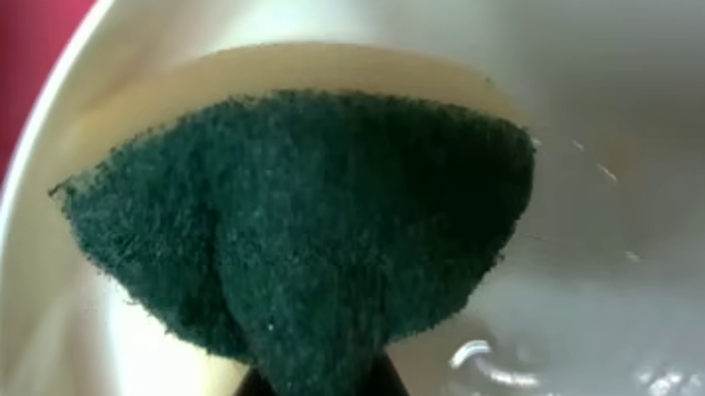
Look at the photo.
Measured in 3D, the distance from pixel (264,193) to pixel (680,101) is 7.8 centimetres.
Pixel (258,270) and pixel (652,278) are 8.3 centimetres apart.
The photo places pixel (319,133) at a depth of 7.4 centimetres.
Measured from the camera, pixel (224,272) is 7.7 centimetres away.
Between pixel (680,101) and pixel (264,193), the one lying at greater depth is pixel (680,101).
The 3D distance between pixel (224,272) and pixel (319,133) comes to 2.0 centimetres.
